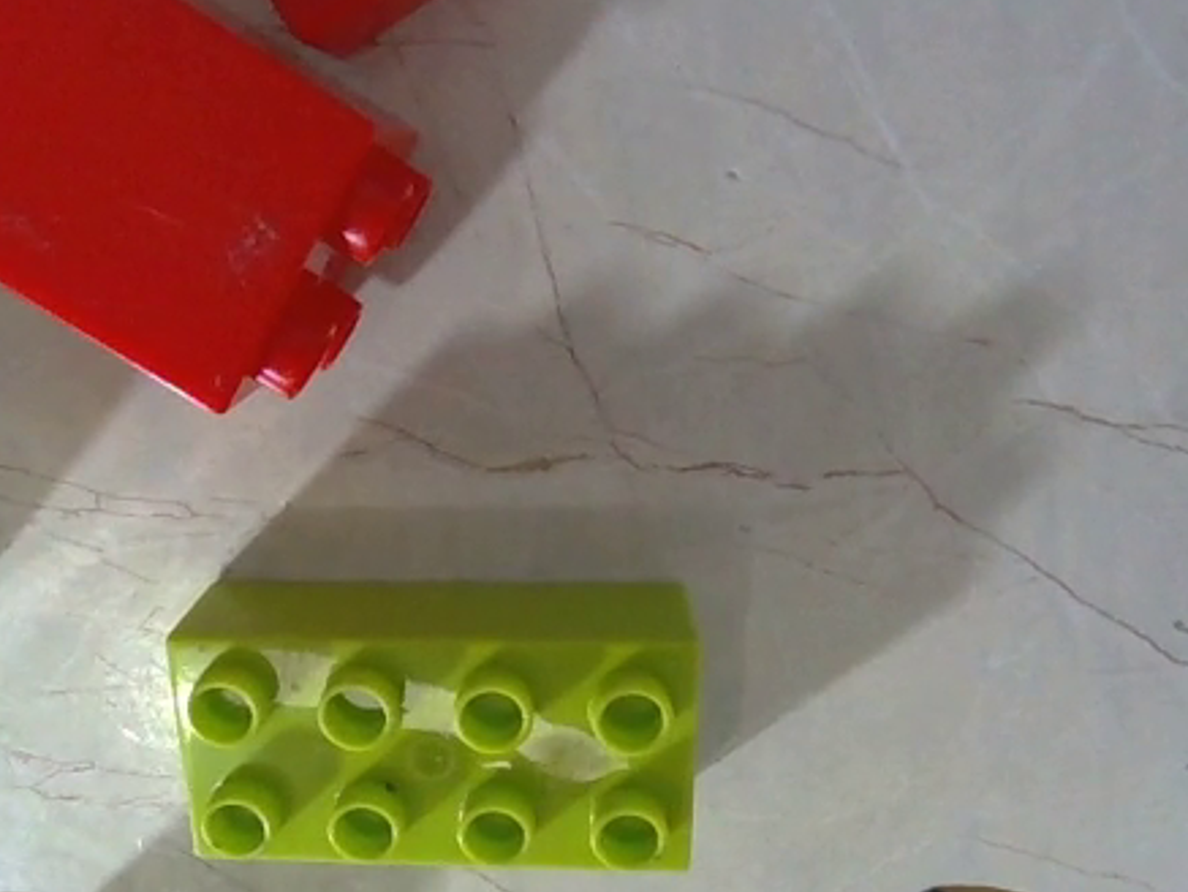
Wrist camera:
Question: For the longest reach from an image edge to the red block near (137,232), should the arm enter from the left or right edge?
1. left
2. right
Answer: 2

Question: Two claims: the red block near (137,232) is to the left of the lime-green brick near (433,724), or the red block near (137,232) is to the right of the lime-green brick near (433,724), from the camera's view. Which direction appears in the true claim: left or right?
1. left
2. right
Answer: 1

